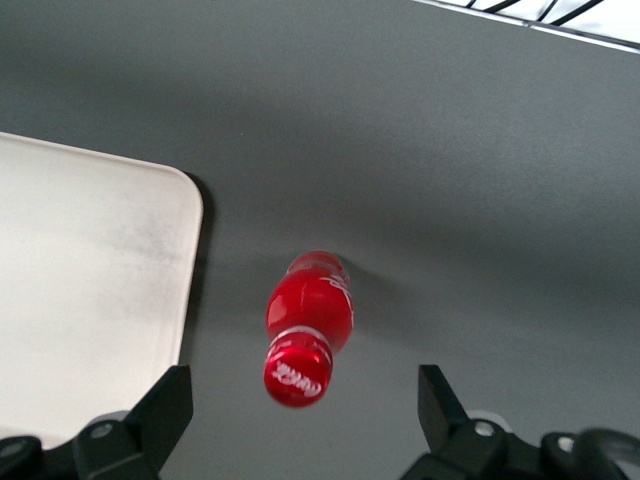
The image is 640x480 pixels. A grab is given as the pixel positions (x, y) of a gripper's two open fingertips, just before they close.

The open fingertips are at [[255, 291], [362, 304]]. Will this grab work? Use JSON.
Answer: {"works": false, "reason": "slips"}

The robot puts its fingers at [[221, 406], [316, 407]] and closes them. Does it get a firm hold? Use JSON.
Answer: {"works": false, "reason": "slips"}

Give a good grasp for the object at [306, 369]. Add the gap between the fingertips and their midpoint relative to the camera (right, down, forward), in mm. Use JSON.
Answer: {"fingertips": [[248, 340], [352, 357]], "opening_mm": 49, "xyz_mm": [-11, 51, 179]}

